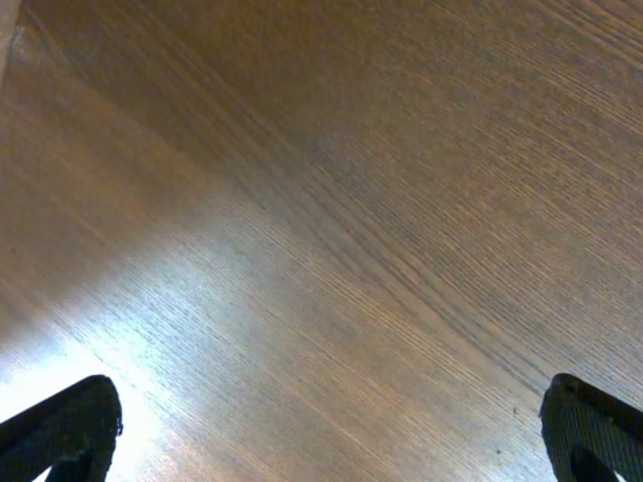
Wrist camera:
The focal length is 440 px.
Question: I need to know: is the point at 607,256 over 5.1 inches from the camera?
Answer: yes

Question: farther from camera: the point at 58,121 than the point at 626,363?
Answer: yes

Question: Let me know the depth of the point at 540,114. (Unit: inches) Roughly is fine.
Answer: 8 inches

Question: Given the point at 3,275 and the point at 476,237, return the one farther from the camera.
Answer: the point at 3,275

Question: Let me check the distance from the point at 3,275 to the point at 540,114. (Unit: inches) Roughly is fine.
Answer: 17 inches

